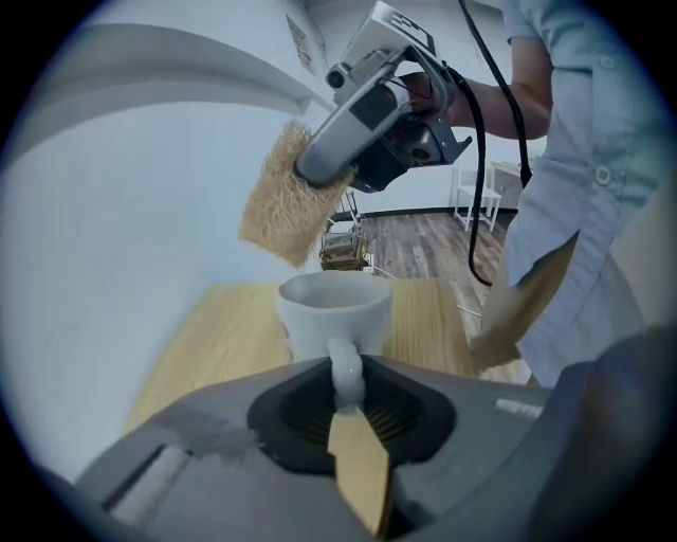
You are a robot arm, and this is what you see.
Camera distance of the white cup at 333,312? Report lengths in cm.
Somewhere near 10.6cm.
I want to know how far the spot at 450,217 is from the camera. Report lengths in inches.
The spot at 450,217 sits about 62.3in away.
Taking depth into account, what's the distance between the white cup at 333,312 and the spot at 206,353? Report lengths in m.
The distance is about 0.292m.
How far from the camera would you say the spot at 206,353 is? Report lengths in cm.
Close to 22.1cm.
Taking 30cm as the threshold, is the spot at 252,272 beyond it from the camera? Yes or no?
Yes
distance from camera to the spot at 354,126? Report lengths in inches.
Approximately 2.7in.
